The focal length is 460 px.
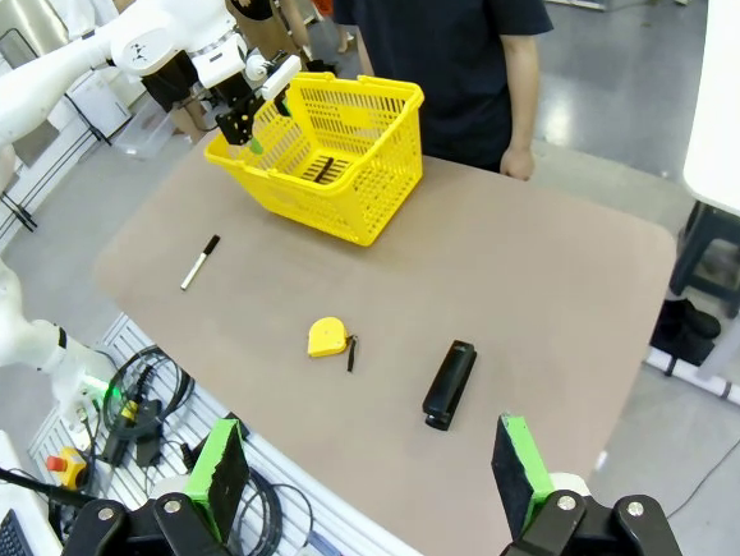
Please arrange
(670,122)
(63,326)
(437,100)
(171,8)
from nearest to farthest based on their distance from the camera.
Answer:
(171,8)
(437,100)
(670,122)
(63,326)

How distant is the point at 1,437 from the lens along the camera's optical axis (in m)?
0.959

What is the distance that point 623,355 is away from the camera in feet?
1.848

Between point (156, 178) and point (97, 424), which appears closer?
point (97, 424)

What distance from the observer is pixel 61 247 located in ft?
9.850

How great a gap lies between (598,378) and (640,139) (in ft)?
6.258

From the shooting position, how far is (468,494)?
0.532 metres

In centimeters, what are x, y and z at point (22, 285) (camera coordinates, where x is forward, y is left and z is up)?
(294.4, 275.0, -4.7)

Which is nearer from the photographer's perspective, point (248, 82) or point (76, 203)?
point (248, 82)

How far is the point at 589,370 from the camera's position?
57.0cm

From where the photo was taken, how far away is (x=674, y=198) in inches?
67.31

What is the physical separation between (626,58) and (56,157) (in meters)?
4.779

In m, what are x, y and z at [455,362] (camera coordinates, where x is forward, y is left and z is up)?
(0.594, -0.112, -0.110)

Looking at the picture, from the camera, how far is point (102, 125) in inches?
147.69

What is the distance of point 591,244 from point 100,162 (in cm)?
410.9

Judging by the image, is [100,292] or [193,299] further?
[100,292]

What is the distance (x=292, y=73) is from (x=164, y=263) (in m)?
0.558

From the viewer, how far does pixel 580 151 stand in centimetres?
200.8

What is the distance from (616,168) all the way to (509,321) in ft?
5.441

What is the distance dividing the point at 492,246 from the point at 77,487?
101.8cm

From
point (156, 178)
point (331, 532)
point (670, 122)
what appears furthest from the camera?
point (156, 178)

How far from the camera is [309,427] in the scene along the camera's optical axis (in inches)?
25.56

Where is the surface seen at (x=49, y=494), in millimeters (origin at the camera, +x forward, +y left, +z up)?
(557, 514, -344)
